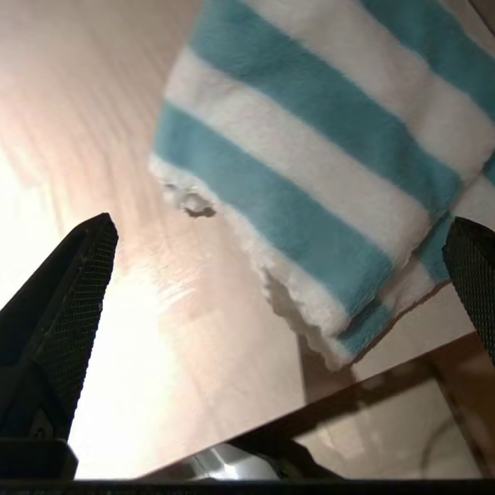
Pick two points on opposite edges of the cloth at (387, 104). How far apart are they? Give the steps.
Real size: about 15.9 cm
Endpoints: (242, 245), (468, 26)
Size in the image = sqrt((468 - 242)^2 + (245 - 26)^2) = 315 px
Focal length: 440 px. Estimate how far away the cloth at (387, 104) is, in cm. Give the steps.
Depth = focal length * real size / size in the image = 440 * 15.9 / 315 = 22.2 cm
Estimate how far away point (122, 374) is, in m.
0.267
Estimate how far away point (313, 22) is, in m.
0.206
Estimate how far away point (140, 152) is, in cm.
29.7
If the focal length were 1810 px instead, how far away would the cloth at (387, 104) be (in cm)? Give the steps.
Depth = focal length * real size / size in the image = 1810 * 15.9 / 315 = 91.4 cm
